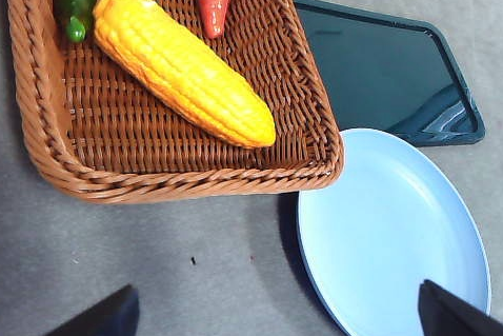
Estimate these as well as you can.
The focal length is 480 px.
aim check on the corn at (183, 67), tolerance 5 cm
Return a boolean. False
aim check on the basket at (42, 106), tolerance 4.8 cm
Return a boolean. False
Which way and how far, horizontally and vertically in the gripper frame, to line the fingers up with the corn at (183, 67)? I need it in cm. 6 cm to the left and 3 cm up.
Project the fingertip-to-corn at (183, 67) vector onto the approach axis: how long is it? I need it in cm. Roughly 20 cm.
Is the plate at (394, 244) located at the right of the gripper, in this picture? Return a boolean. True
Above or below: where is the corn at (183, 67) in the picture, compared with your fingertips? Above.
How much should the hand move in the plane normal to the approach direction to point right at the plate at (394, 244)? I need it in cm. 10 cm to the right and 13 cm down.
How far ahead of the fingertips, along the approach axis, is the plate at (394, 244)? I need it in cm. Roughly 26 cm.
